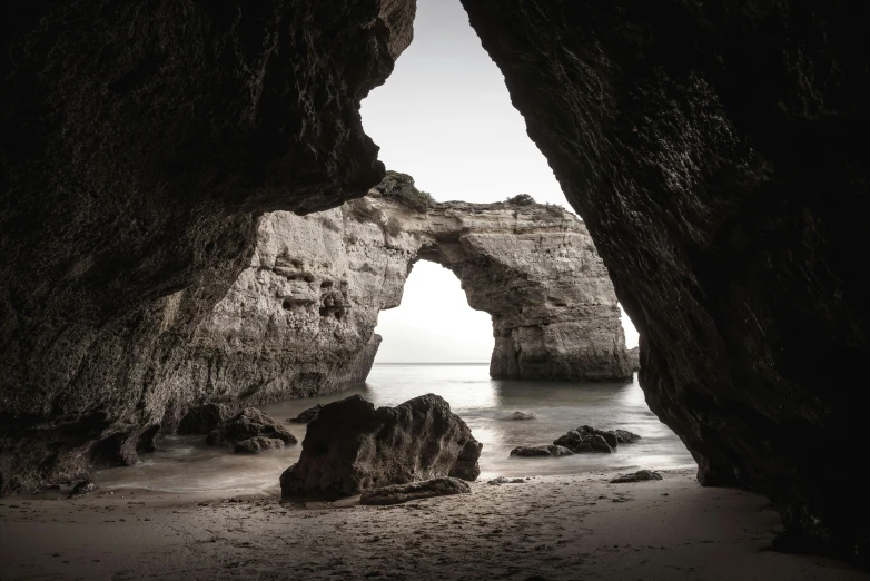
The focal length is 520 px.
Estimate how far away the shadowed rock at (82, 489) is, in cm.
483.2
